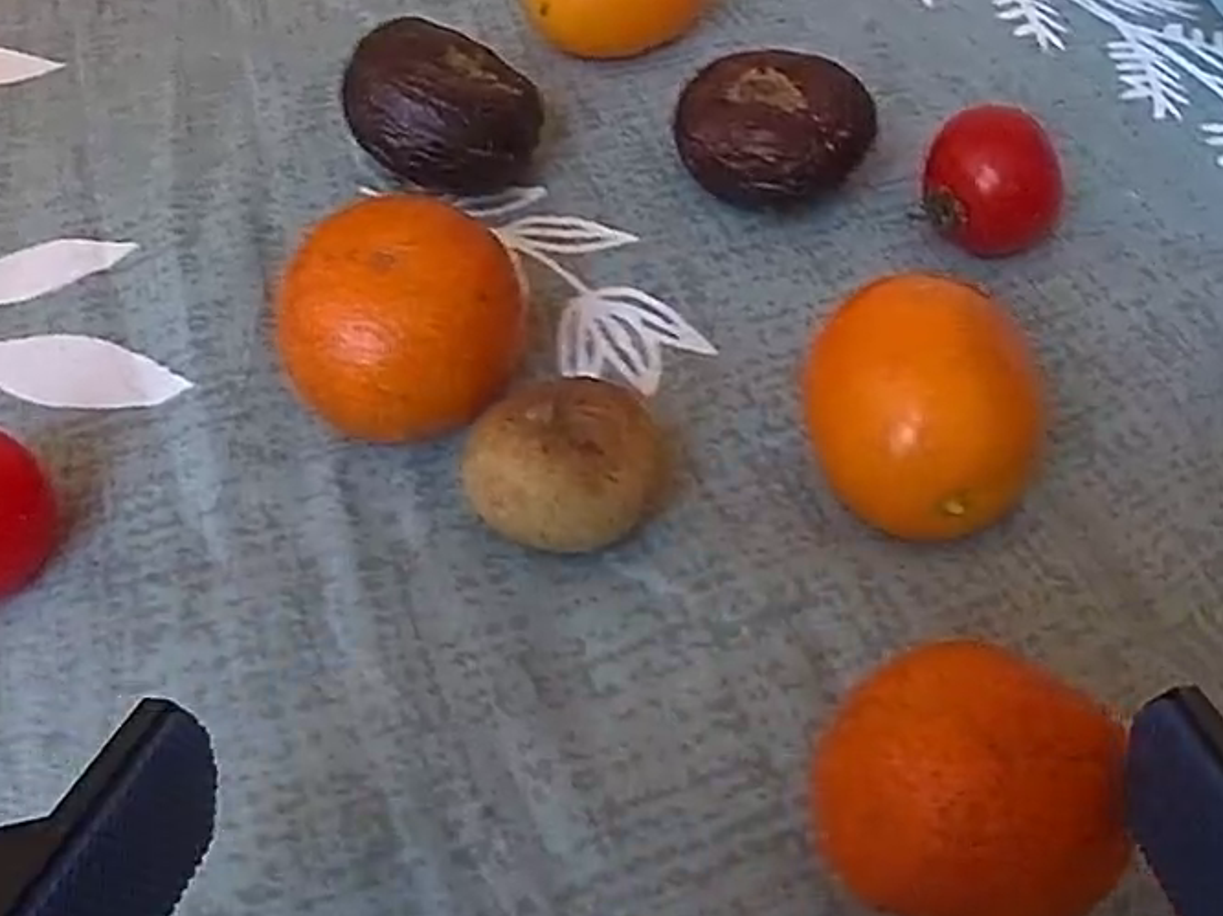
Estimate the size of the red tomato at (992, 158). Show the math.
Physical span ≈ 2.9 cm
Edges: (992, 105), (992, 256)
Span in pixels = 256 - 105 = 151 px
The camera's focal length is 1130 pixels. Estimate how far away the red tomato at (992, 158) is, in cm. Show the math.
Depth = focal length * physical span / span in pixels = 1130 * 2.9 / 151 = 21.7 cm
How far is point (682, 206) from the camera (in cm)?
22.1
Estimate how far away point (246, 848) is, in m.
0.130
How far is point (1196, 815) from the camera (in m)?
0.092
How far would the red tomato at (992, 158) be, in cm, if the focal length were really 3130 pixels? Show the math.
Depth = focal length * physical span / span in pixels = 3130 * 2.9 / 151 = 60.1 cm
